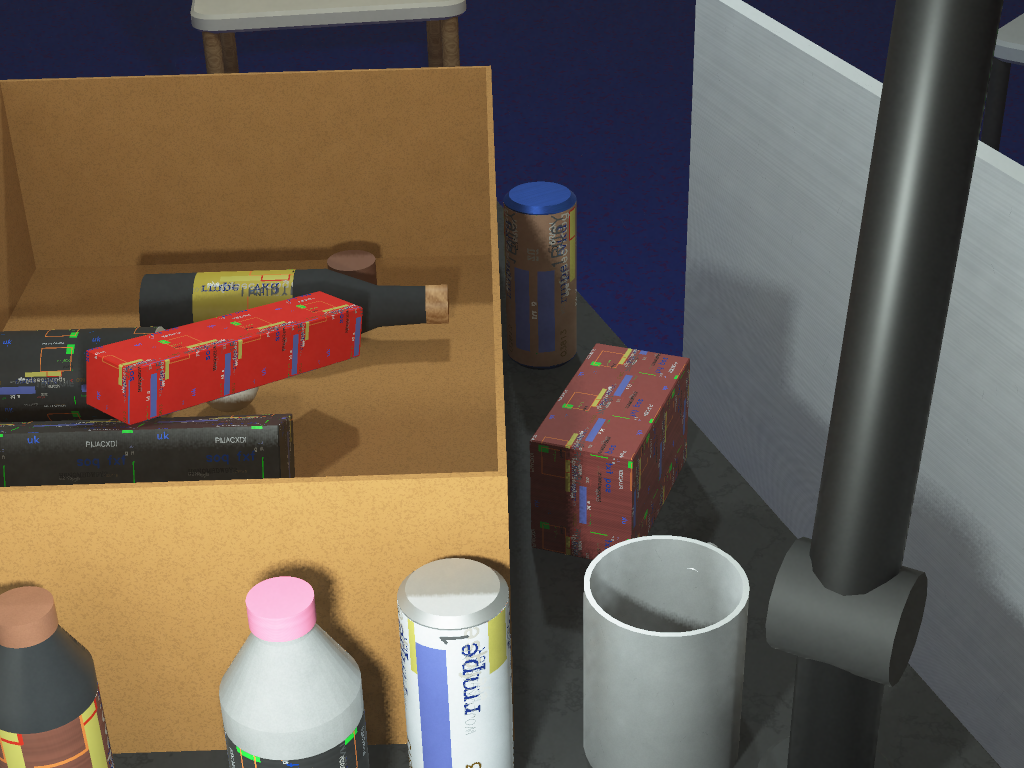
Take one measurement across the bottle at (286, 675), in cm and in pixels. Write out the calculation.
Physical span ≈ 6.2 cm
Edges: (221, 681), (358, 669)
Span in the image = √((358 − 221)² + (681 − 669)²) = 138 px
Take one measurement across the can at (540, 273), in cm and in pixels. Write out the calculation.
Physical span ≈ 14.0 cm
Edges: (540, 182), (540, 369)
Span in the image = 369 − 182 = 187 px
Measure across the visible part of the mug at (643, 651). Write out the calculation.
Physical span ≈ 7.9 cm
Edges: (584, 651), (744, 651)
Span in the image = 744 − 584 = 160 px
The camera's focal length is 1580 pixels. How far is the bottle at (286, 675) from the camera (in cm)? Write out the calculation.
Depth = focal length × physical span / span in the image = 1580 × 6.2 / 138 = 71.0 cm
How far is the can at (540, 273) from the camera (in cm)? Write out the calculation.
Depth = focal length × physical span / span in the image = 1580 × 14.0 / 187 = 118.3 cm
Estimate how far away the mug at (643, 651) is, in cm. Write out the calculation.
Depth = focal length × physical span / span in the image = 1580 × 7.9 / 160 = 78.0 cm
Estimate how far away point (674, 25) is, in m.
3.86
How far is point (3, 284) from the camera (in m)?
1.26
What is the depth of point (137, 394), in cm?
97.3
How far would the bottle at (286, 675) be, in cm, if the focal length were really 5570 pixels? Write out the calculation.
Depth = focal length × physical span / span in the image = 5570 × 6.2 / 138 = 250.2 cm
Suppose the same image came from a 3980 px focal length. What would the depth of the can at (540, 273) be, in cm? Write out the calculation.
Depth = focal length × physical span / span in the image = 3980 × 14.0 / 187 = 298.0 cm
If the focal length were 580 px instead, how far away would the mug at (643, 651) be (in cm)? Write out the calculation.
Depth = focal length × physical span / span in the image = 580 × 7.9 / 160 = 28.6 cm
